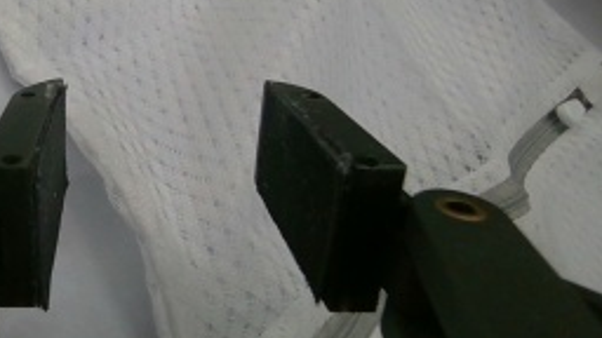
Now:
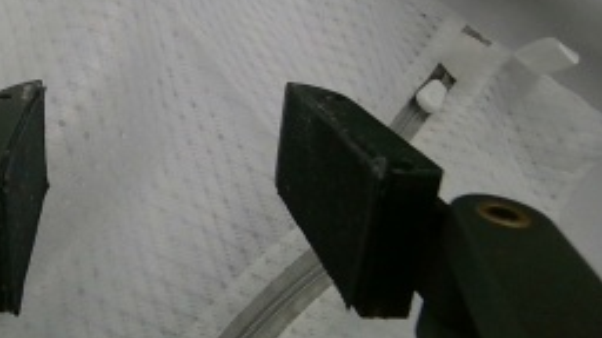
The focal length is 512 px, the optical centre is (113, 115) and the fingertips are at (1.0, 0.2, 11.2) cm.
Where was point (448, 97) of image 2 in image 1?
[585, 116]
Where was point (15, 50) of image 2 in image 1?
[222, 2]
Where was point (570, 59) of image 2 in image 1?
out of view
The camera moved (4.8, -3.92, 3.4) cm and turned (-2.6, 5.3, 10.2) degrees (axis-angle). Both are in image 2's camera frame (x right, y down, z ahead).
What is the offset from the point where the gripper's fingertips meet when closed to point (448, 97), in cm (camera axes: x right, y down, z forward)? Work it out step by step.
In image 1: (585, 116)
Lens distortion: small
With the camera's turn undone = (585, 116) rotated by (2.6, -5.3, -10.2) degrees = (497, 20)
Parallax in y = 20 − 97 = -77 px
Pixels from centre = 20 − 115 = -95 px
Depth = (focal length × move down − pixels from centre × move ahead) ÷ parallax = (512 × (-3.92) − (-95) × 3.4) ÷ (-77) = (-2007.04 − (-323)) ÷ (-77) = -1684.04 ÷ (-77) = 21.9 cm
Right of the camera ≈ 14.5 cm
Down from the camera ≈ -0.8 cm
Offset = (right, down, depth) − fingertips = (14.5, -0.8, 21.9) − (1.0, 0.2, 11.2) = (13.5, -1.0, 10.7) cm
If I closed now, would that point be between the fingertips? no
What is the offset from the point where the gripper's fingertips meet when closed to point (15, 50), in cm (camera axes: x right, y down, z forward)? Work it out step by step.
In image 1: (222, 2)
Lens distortion: small
With the camera's turn undone = (222, 2) rotated by (2.6, -5.3, -10.2) degrees = (151, -34)
Parallax in x = 151 − 15 = 136 px
Pixels from centre = 151 − 113 = 38 px
Depth = (focal length × move right − pixels from centre × move ahead) ÷ parallax = (512 × 4.8 − 38 × 3.4) ÷ 136 = (2457.6 − 129.2) ÷ 136 = 2328.4 ÷ 136 = 17.1 cm
Right of the camera = (x − centre x) × depth ÷ focal length = (15 − 113) × 17.1 ÷ 512 = -3.3 cm
Down from the camera = (y − centre y) × depth ÷ focal length = (50 − 115) × 17.1 ÷ 512 = -2.2 cm
Offset = (right, down, depth) − fingertips = (-3.3, -2.2, 17.1) − (1.0, 0.2, 11.2) = (-4.3, -2.4, 5.9) cm
If I closed now, would that point be between the fingertips? no
